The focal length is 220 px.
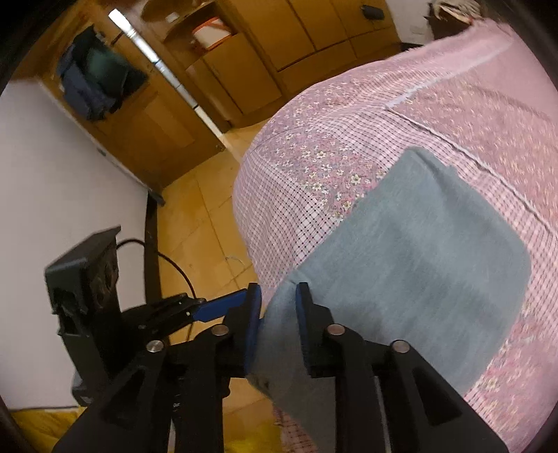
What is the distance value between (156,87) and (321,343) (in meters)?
1.76

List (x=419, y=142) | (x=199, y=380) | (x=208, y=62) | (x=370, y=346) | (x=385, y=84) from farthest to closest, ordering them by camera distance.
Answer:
(x=208, y=62), (x=385, y=84), (x=419, y=142), (x=370, y=346), (x=199, y=380)

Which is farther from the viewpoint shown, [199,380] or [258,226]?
[258,226]

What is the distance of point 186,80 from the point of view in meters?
1.29

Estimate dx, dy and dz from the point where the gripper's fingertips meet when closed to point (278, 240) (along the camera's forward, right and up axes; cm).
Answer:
(8.6, 0.0, 3.0)

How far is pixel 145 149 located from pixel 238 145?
2.675 feet

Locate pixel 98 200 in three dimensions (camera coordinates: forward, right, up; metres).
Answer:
(1.075, -1.232, 0.230)

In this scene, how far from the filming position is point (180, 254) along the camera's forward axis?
132.7 cm

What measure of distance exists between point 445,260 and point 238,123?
190.0 centimetres

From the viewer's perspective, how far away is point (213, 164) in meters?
1.70

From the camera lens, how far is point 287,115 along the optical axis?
0.929 ft

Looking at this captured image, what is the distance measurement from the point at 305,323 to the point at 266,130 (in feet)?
0.93

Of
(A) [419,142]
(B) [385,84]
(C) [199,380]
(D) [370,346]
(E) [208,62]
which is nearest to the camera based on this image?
(C) [199,380]

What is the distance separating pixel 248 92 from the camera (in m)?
1.41

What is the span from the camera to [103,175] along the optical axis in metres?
1.20

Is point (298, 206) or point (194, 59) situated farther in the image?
point (194, 59)

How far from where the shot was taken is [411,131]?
0.17m

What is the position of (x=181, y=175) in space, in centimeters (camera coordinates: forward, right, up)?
(182.1, -91.1, 55.9)

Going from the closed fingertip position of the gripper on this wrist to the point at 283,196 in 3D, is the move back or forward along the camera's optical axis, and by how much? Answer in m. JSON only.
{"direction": "forward", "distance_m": 0.104}

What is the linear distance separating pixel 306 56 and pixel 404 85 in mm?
1565

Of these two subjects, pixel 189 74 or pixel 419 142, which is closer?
pixel 419 142

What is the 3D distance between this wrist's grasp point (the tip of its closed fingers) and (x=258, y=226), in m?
0.13

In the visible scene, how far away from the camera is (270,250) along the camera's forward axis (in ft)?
0.72

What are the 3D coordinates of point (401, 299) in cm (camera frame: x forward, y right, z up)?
(11.3, 7.7, -4.0)

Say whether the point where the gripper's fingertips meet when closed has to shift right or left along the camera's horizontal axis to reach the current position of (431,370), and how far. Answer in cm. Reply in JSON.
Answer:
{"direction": "right", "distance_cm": 5.1}

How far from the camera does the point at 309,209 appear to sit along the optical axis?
20.7cm
